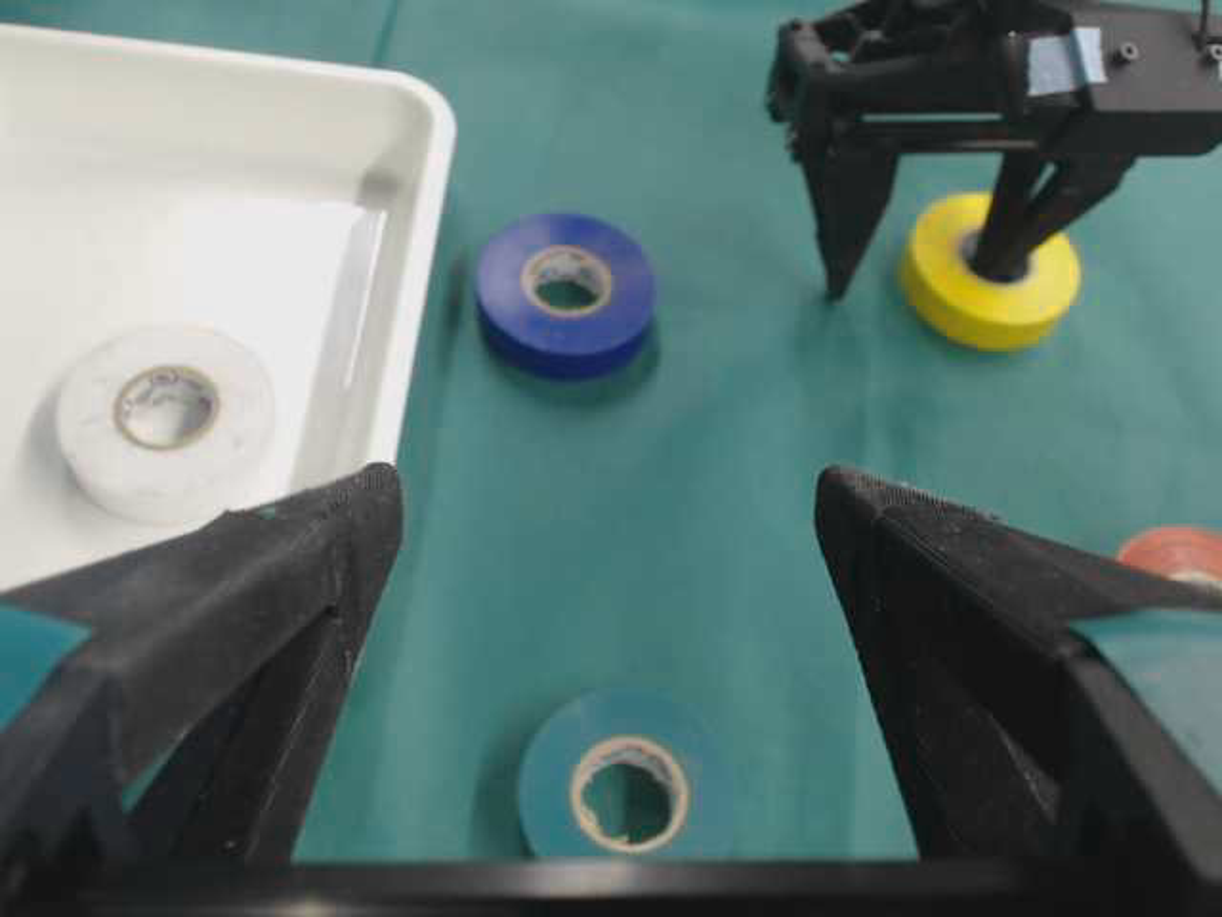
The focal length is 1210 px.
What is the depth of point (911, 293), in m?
0.528
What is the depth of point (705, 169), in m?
0.560
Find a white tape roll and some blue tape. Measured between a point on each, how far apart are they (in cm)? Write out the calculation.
White tape roll: pixel (167, 411), depth ≈ 45.3 cm
Blue tape: pixel (545, 342), depth ≈ 47.7 cm
Gap in the image plane ≈ 14.3 cm
Depth gap = 47.7 - 45.3 = 2.4 cm
Straight-line distance = √(gap in the image plane² + depth gap²) = √(14.3² + 2.4²) = 14.5 cm
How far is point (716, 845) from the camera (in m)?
0.383
